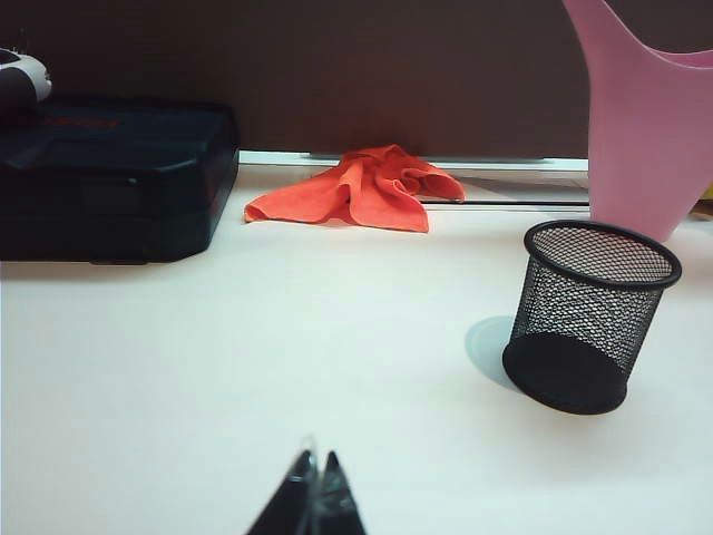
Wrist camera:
In this photo, does the orange cloth located at <367, 188> lie less than 320 millimetres from the point the shot was taken from?
A. Yes
B. No
Answer:
B
From the camera's viewpoint, is the spot at <496, 513> closer in than the dark case located at <113, 180>?
A. No
B. Yes
Answer:
B
Depth to the spot at <695, 278>, please.
A. 222 millimetres
B. 732 millimetres
C. 331 millimetres
D. 492 millimetres
Answer:
D
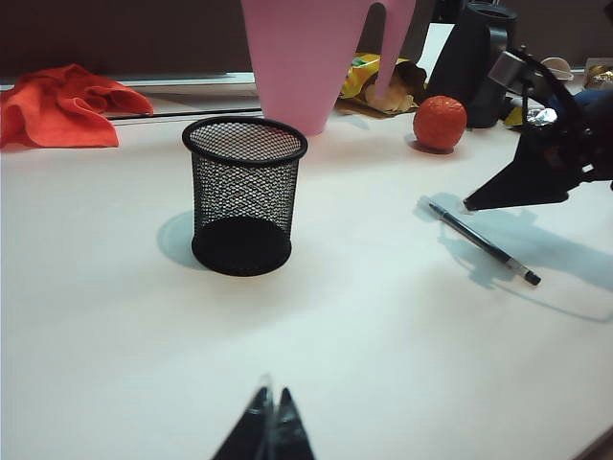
In this photo, does the crumpled orange cloth located at <60, 104> lie less than 940 millimetres from the point the shot was taken from?
A. Yes
B. No
Answer:
A
From the camera's viewpoint, is the orange ball located at <440, 121> closer in than the pen basket located at <244, 196>?
A. No
B. Yes
Answer:
A
Depth to the bare white counter located at <383, 364>, please.
A. 611 millimetres
B. 283 millimetres
C. 193 millimetres
D. 416 millimetres
Answer:
B
